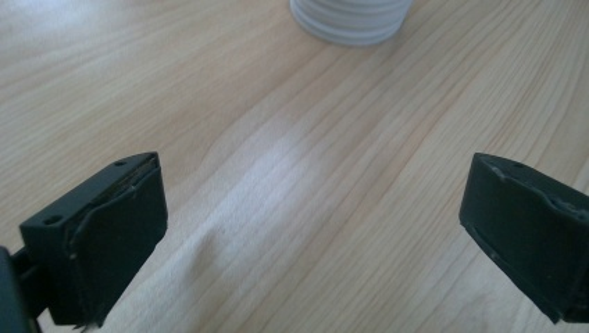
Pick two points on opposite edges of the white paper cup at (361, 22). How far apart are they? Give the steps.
Actual size ≈ 6.0 cm
Edge pixels: (299, 22), (402, 22)
Apparent size = 402 - 299 = 103 px
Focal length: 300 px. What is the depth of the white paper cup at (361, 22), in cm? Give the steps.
Distance from the camera = focal length * actual size / apparent size = 300 * 6.0 / 103 = 17.5 cm
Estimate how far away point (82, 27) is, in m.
0.17
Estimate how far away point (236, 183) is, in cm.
13.4
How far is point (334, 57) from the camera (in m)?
0.17
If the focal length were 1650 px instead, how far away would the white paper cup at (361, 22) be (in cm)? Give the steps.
Distance from the camera = focal length * actual size / apparent size = 1650 * 6.0 / 103 = 96.1 cm
